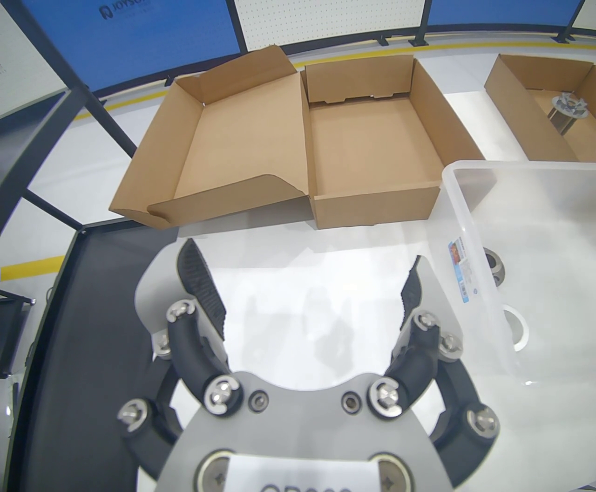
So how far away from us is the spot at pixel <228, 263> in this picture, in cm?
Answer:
29.3 cm
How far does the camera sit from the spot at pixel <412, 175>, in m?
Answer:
0.322 m
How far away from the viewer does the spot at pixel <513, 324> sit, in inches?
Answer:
8.6 in
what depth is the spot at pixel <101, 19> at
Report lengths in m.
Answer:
0.993 m
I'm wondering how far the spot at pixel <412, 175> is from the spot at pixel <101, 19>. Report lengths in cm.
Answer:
171.9 cm
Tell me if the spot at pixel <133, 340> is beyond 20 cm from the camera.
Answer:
yes
